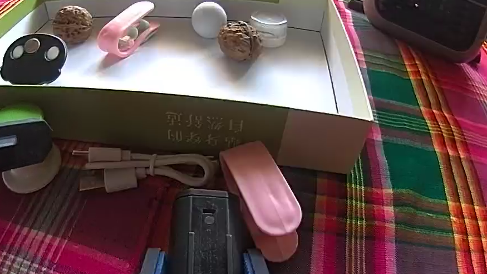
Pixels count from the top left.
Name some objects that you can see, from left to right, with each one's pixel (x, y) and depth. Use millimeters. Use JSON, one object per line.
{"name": "black oval object", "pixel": [35, 58], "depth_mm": 196}
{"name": "walnut", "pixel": [73, 24], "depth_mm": 221}
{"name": "white USB cable", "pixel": [112, 169], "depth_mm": 150}
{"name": "pink plastic clip", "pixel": [122, 35], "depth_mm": 207}
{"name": "white ball", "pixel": [208, 17], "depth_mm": 220}
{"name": "walnut", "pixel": [239, 41], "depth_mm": 196}
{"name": "pink plastic clip", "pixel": [271, 213], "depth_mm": 118}

